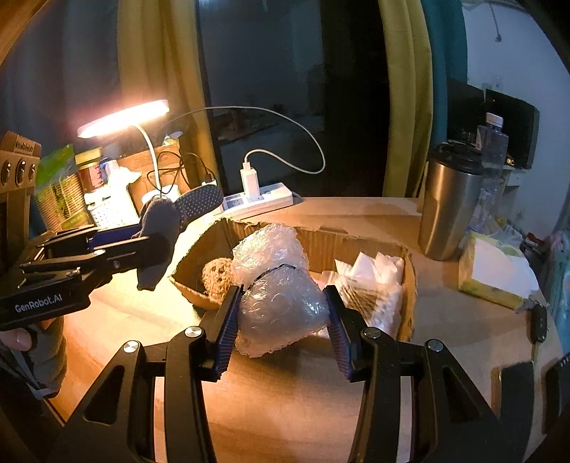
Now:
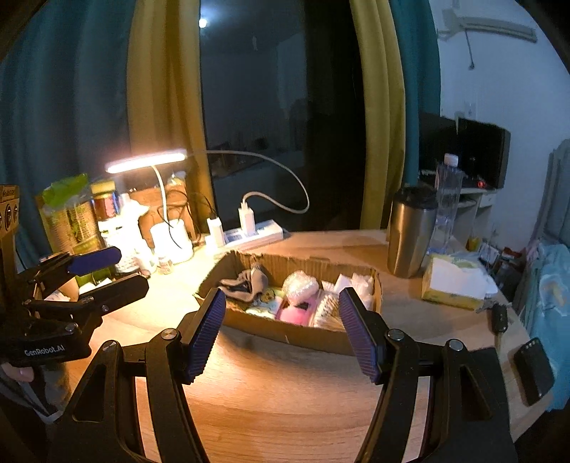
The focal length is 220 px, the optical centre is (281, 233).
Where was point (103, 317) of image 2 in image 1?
[89, 298]
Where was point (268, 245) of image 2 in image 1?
[274, 211]
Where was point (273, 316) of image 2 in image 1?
hidden
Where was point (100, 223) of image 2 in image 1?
[87, 195]
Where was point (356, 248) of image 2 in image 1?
[380, 219]
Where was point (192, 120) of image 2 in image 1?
[187, 75]
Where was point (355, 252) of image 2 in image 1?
[380, 224]
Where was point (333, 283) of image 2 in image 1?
[350, 264]
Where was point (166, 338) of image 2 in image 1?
on the gripper
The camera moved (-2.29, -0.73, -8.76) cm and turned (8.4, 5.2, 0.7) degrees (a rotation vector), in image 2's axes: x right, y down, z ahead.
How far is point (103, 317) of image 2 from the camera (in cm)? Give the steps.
Match in image 1: (89, 298)
Lens distortion: too large to triangulate
Estimated depth: about 31.4 cm
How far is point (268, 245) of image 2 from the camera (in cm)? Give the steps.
Match in image 1: (274, 211)
Lens distortion: small
With the camera's turn undone = (274, 211) rotated by (-8.4, -5.2, -0.7) degrees = (254, 244)
Disparity in x = 254 - 268 = -14 px
Pixels from centre = 254 - 281 = -27 px
Depth = (focal length * move right - pixels from centre * move ahead) / disparity = (220 * (-2.29) - (-27) * (-8.76)) / (-14) = (-503.8 - 236.52) / (-14) = -740.32 / (-14) = 52.9 cm
